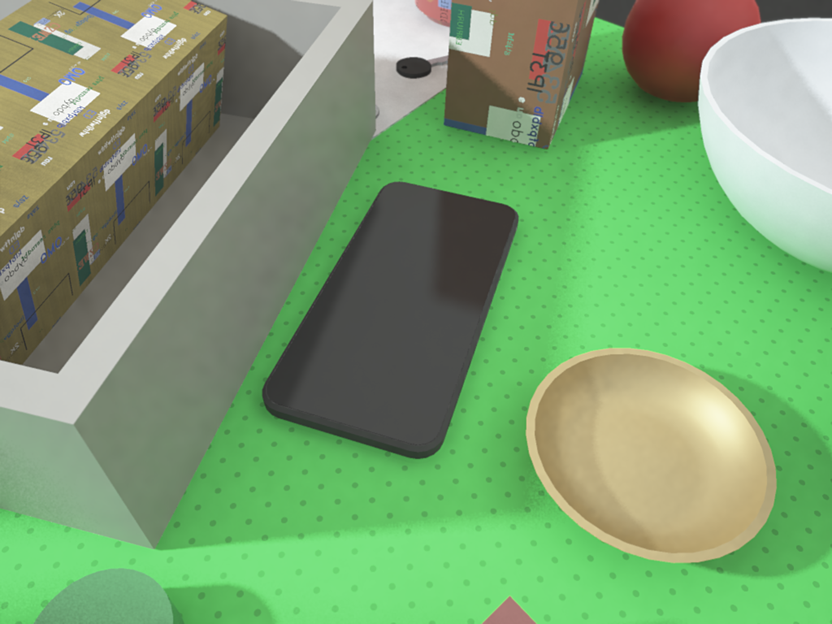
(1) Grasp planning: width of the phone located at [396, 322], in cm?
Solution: I'd estimate 7.3 centimetres.
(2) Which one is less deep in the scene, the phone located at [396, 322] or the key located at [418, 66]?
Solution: The phone is closer to the camera.
